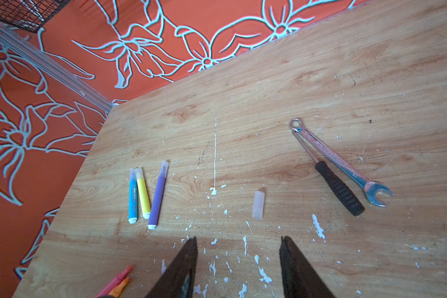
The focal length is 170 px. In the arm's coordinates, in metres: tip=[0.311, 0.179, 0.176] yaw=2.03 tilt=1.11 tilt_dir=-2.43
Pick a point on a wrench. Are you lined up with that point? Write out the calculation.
Wrench: pixel (341, 161)
Spot straight below the gripper: (295, 257)
Gap right in the picture ≈ 0.085 m
Gap up in the picture ≈ 0.105 m
Picture right, in the arm's axes = (cos(yaw), sin(yaw)) = (cos(2.03), sin(2.03)) = (-0.443, 0.896)
Picture up, in the arm's axes = (-sin(yaw), cos(yaw)) = (-0.896, -0.443)
Move = gap right * picture right + gap up * picture up = 0.085 * (-0.443, 0.896) + 0.105 * (-0.896, -0.443) = (-0.132, 0.030) m
Target = tip + move = (0.311, 0.179) + (-0.132, 0.030) = (0.179, 0.209) m
Distance to move = sqrt((-0.132)^2 + 0.030^2) = 0.135 m
Lined up (within 0.02 m)? 0.135 >= 0.02, so no
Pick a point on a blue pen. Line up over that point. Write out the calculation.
Blue pen: pixel (133, 196)
Spot straight below the gripper: (295, 257)
Gap right in the picture ≈ -0.332 m
Gap up in the picture ≈ 0.121 m
Picture right, in the arm's axes = (cos(yaw), sin(yaw)) = (cos(2.03), sin(2.03)) = (-0.443, 0.896)
Picture up, in the arm's axes = (-sin(yaw), cos(yaw)) = (-0.896, -0.443)
Move = gap right * picture right + gap up * picture up = -0.332 * (-0.443, 0.896) + 0.121 * (-0.896, -0.443) = (0.039, -0.351) m
Target = tip + move = (0.311, 0.179) + (0.039, -0.351) = (0.350, -0.172) m
Distance to move = sqrt(0.039^2 + (-0.351)^2) = 0.353 m
Lined up already (within 0.02 m)? 0.353 >= 0.02, so no
